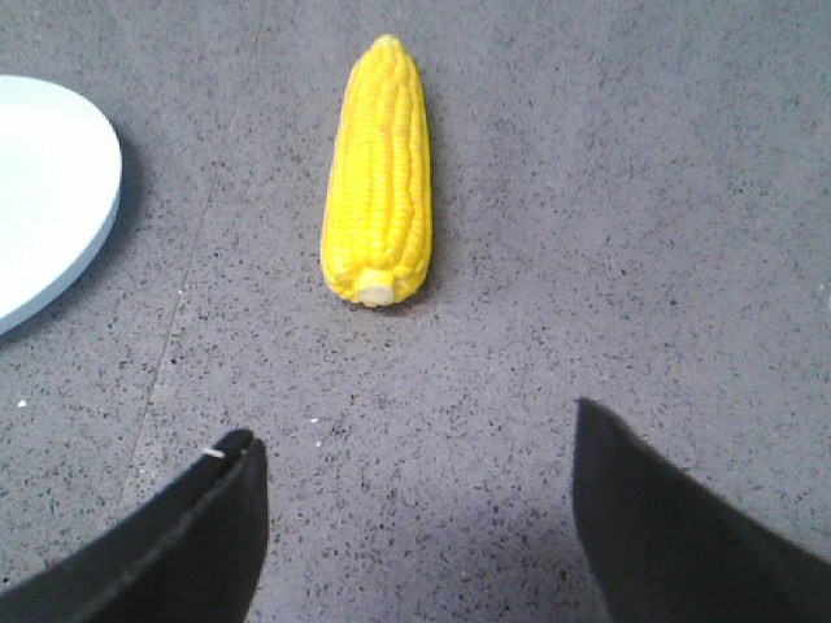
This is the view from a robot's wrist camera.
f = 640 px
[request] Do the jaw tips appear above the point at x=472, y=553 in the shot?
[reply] yes
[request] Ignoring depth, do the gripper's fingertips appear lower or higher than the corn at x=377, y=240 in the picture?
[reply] lower
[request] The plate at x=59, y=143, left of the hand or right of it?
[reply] left
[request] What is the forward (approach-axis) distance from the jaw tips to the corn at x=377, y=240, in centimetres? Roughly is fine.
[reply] 17
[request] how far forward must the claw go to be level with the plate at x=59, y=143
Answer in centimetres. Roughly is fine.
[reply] 27
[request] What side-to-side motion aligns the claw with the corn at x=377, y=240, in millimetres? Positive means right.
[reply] -19
